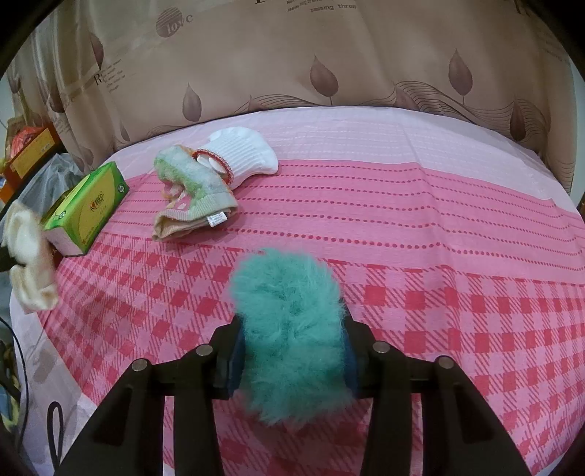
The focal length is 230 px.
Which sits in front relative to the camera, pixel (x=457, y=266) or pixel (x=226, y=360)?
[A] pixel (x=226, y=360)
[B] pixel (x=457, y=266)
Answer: [A] pixel (x=226, y=360)
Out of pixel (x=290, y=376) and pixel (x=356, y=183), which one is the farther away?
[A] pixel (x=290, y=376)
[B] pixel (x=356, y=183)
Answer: [B] pixel (x=356, y=183)
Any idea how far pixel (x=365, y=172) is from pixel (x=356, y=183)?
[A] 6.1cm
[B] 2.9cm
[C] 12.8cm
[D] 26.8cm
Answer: [B] 2.9cm
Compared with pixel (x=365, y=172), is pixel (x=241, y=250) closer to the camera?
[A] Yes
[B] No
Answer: [A] Yes
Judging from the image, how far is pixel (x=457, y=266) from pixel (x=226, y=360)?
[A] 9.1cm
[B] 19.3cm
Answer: [B] 19.3cm
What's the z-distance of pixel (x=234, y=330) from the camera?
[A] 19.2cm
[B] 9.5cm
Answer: [B] 9.5cm
